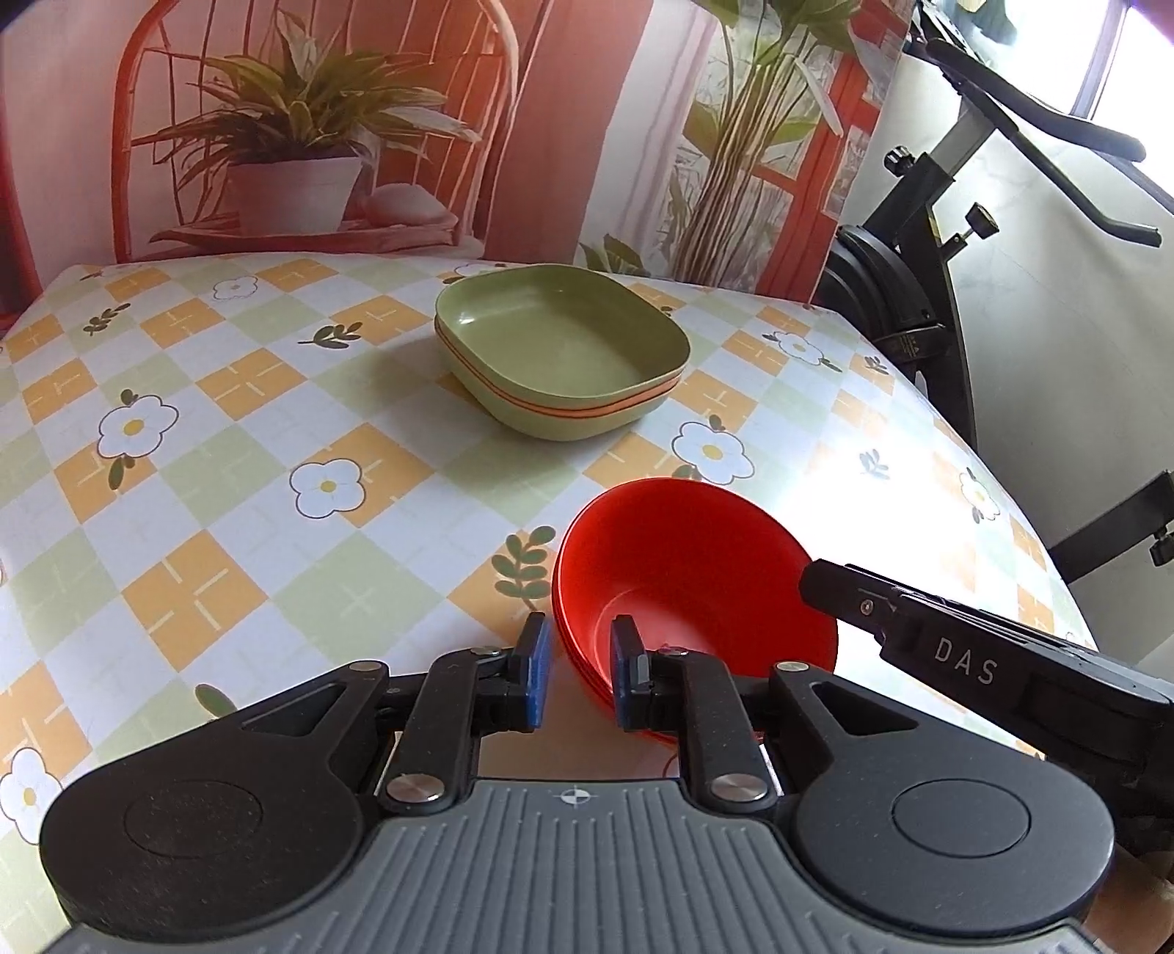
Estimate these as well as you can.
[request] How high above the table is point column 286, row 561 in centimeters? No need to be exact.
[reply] 0 cm
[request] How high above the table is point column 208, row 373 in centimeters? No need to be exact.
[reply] 0 cm
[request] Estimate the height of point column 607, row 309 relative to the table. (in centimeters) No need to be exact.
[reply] 3 cm
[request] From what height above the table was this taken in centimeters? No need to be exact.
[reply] 22 cm
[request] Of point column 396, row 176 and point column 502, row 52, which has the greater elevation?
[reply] point column 502, row 52
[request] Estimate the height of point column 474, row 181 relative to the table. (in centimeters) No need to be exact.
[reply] 4 cm
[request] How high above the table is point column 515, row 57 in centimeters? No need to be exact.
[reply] 19 cm
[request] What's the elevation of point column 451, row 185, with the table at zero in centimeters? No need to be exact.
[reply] 3 cm
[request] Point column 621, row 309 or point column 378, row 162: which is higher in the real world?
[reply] point column 378, row 162
